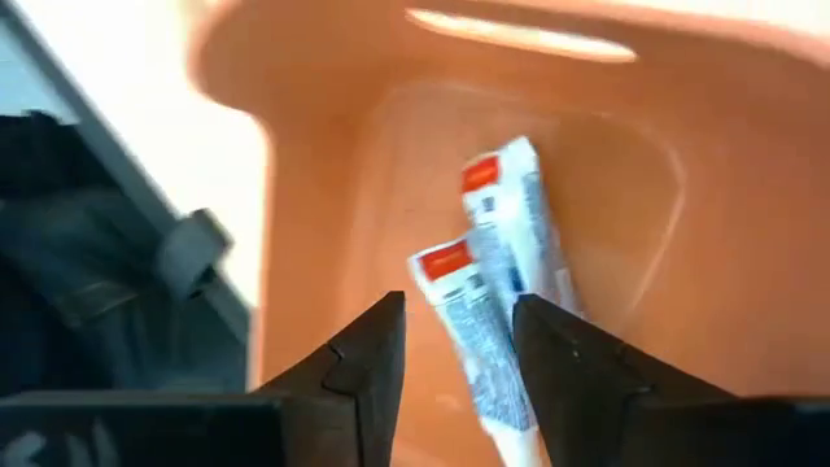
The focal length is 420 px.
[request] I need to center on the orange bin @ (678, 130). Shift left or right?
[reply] right
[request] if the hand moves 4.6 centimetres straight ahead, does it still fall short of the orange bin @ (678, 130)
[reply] no
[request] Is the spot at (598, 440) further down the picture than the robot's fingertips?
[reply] yes
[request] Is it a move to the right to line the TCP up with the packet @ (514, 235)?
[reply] yes
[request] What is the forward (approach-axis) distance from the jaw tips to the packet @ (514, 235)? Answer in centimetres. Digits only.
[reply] 3.7
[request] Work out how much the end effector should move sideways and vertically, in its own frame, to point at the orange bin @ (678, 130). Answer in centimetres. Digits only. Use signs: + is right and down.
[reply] 6.9, -4.1
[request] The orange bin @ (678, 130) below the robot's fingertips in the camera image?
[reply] no
